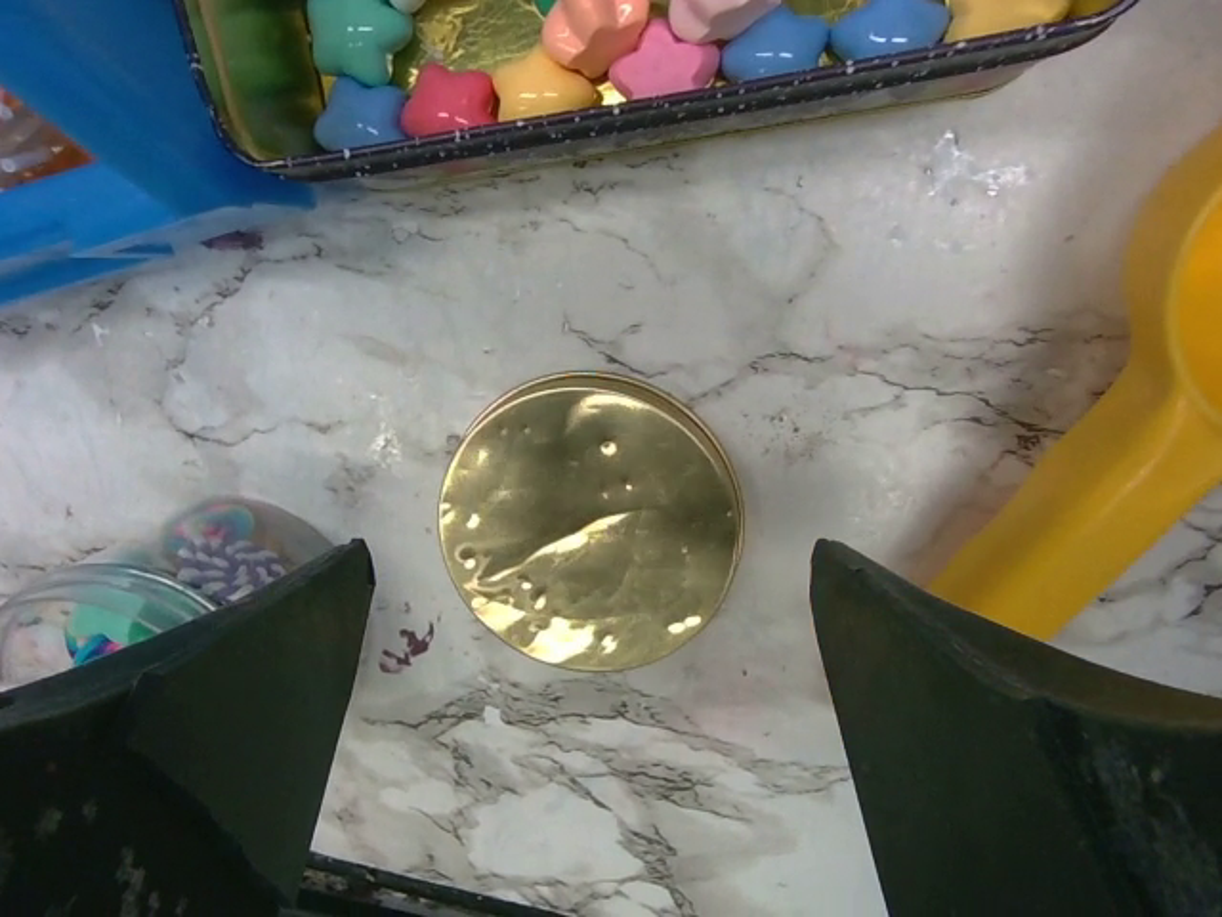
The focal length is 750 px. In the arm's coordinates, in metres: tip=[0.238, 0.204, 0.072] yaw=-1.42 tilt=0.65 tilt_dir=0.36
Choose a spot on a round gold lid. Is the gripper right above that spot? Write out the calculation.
Round gold lid: pixel (592, 526)
Spot straight below the gripper: (624, 494)
Gap right in the picture ≈ -0.008 m
Gap up in the picture ≈ -0.009 m
Picture right, in the arm's axes = (cos(yaw), sin(yaw)) = (cos(-1.42), sin(-1.42)) = (0.150, -0.989)
Picture up, in the arm's axes = (-sin(yaw), cos(yaw)) = (0.989, 0.150)
Move = gap right × picture right + gap up × picture up = -0.008 × (0.150, -0.989) + (-0.009) × (0.989, 0.150) = (-0.010, 0.007) m
Target = tip + move = (0.238, 0.204) + (-0.010, 0.007) = (0.228, 0.211) m
Length of the move = √((-0.010)² + 0.007²) = 0.012 m
Lined up (within 0.02 m)? 0.012 < 0.02, so yes
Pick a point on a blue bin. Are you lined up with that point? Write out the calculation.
Blue bin: pixel (100, 67)
Spot straight below the gripper: (624, 494)
Gap right in the picture ≈ -0.071 m
Gap up in the picture ≈ 0.089 m
Picture right, in the arm's axes = (cos(yaw), sin(yaw)) = (cos(-1.42), sin(-1.42)) = (0.150, -0.989)
Picture up, in the arm's axes = (-sin(yaw), cos(yaw)) = (0.989, 0.150)
Move = gap right × picture right + gap up × picture up = -0.071 × (0.150, -0.989) + 0.089 × (0.989, 0.150) = (0.077, 0.084) m
Target = tip + move = (0.238, 0.204) + (0.077, 0.084) = (0.315, 0.288) m
Length of the move = √(0.077² + 0.084²) = 0.114 m
Lined up (within 0.02 m)? 0.114 ≥ 0.02, so no
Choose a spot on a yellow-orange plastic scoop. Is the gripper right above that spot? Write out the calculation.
Yellow-orange plastic scoop: pixel (1138, 459)
Spot straight below the gripper: (624, 494)
Gap right in the picture ≈ 0.109 m
Gap up in the picture ≈ 0.018 m
Picture right, in the arm's axes = (cos(yaw), sin(yaw)) = (cos(-1.42), sin(-1.42)) = (0.150, -0.989)
Picture up, in the arm's axes = (-sin(yaw), cos(yaw)) = (0.989, 0.150)
Move = gap right × picture right + gap up × picture up = 0.109 × (0.150, -0.989) + 0.018 × (0.989, 0.150) = (0.034, -0.105) m
Target = tip + move = (0.238, 0.204) + (0.034, -0.105) = (0.272, 0.099) m
Length of the move = √(0.034² + (-0.105)²) = 0.110 m
Lined up (within 0.02 m)? 0.110 ≥ 0.02, so no
